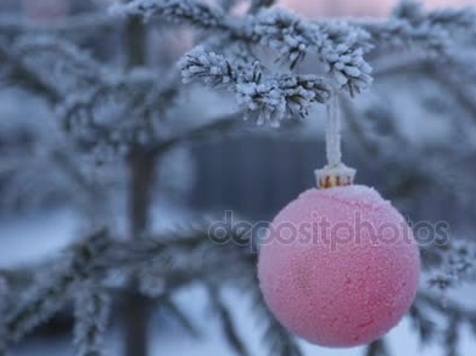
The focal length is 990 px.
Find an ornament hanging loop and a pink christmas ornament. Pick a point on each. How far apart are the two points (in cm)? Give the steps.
Ornament hanging loop: pixel (334, 150), depth ≈ 38.0 cm
Pink christmas ornament: pixel (339, 265), depth ≈ 36.2 cm
Offset across the image ≈ 4.2 cm
Depth offset = 38.0 − 36.2 = 1.8 cm
Total distance = √(offset across the image² + depth offset²) = √(4.2² + 1.8²) = 4.6 cm
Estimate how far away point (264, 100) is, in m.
0.327
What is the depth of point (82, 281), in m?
0.449
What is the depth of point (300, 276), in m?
0.363
